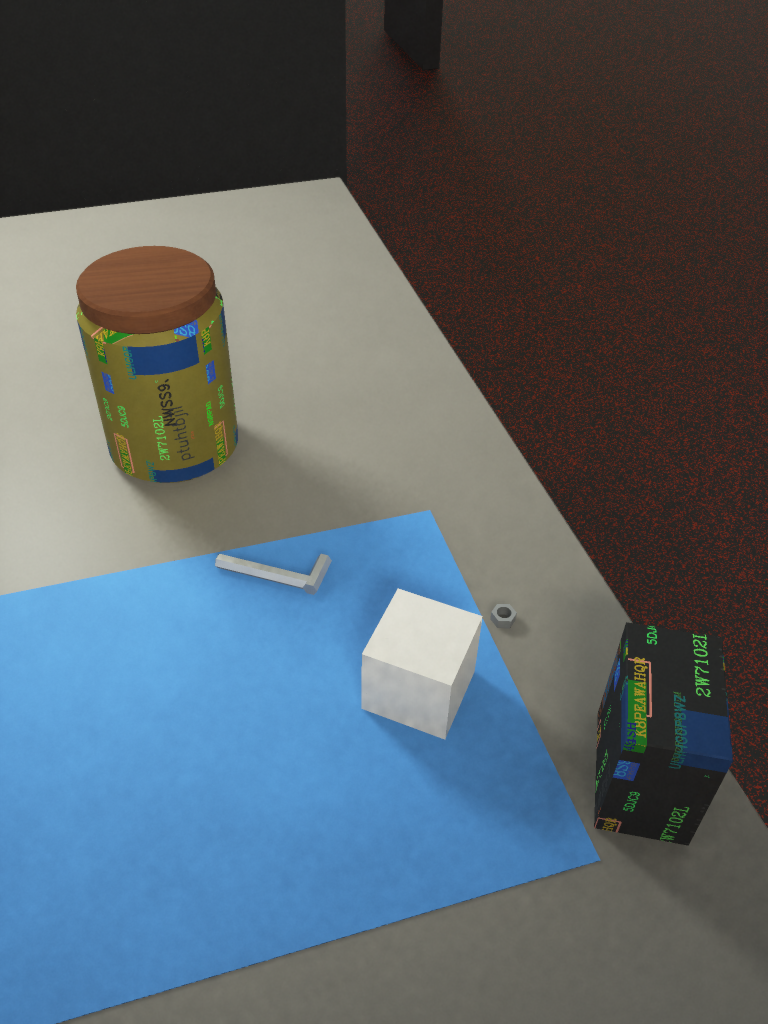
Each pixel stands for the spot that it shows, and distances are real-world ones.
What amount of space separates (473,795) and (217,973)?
14.3 centimetres

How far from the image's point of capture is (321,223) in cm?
89.2

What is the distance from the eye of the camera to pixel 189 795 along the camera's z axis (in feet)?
1.502

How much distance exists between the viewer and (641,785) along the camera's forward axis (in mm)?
417

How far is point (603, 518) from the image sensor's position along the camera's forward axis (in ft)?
5.045

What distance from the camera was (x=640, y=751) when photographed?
1.310 feet

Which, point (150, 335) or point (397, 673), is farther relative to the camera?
point (150, 335)

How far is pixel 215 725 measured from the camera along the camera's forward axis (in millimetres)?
487

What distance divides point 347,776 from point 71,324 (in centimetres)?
47.2

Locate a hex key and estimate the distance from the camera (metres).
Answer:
[278,573], 0.554 metres

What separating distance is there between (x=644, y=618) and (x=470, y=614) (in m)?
0.971

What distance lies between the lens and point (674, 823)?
0.433 metres

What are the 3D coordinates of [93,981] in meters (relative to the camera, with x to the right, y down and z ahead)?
(-0.123, 0.199, 0.395)

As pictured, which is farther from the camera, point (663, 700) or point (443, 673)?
point (443, 673)

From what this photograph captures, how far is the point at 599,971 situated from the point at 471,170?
2380 millimetres

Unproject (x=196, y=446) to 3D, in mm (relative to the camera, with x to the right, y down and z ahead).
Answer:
(-121, -42, 602)

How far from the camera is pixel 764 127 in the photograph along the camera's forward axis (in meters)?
2.753

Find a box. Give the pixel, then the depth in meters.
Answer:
[662,734], 0.399 meters

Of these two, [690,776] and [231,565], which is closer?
[690,776]
